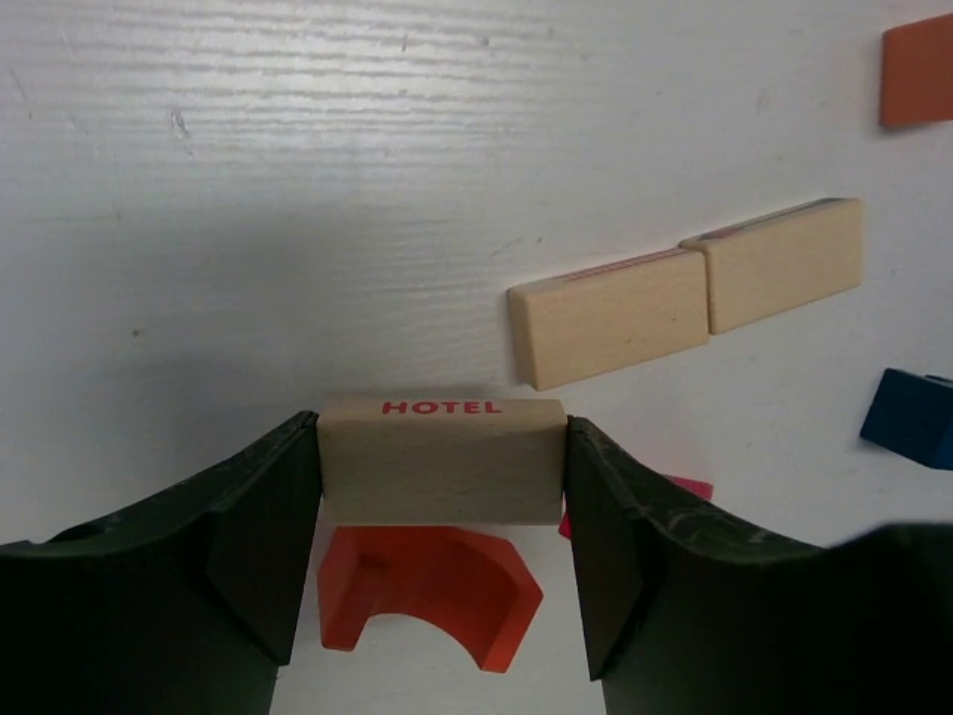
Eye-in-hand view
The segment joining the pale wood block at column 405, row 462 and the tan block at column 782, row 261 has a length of 13.4 cm.
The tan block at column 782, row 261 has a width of 3.1 cm.
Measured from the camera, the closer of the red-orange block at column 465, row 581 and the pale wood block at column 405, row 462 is the pale wood block.
